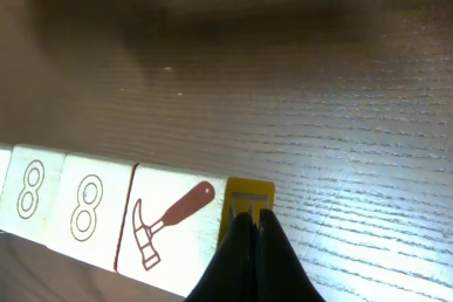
To aim the arm at the hammer at (x=199, y=194), jog it 0.5 inches left and 0.1 inches up.
The along-axis distance from the fingertips to the hammer at (x=199, y=194) works out to 0.6 inches.
